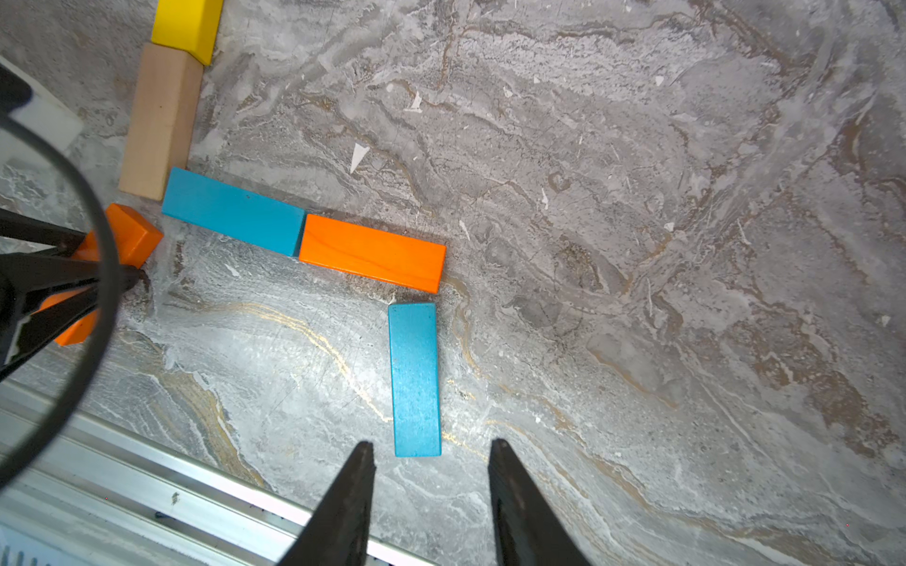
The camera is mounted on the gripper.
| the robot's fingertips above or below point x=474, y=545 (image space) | Above |
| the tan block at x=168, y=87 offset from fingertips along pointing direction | 171 millimetres |
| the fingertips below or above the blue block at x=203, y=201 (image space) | Below |
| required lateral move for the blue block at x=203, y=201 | Left |
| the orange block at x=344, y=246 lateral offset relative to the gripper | Left: 59 millimetres |
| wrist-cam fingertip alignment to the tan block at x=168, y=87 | Left: 175 millimetres and up: 100 millimetres |
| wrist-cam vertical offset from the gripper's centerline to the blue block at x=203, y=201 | Up: 38 millimetres |
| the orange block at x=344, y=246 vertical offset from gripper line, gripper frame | Up: 15 millimetres |
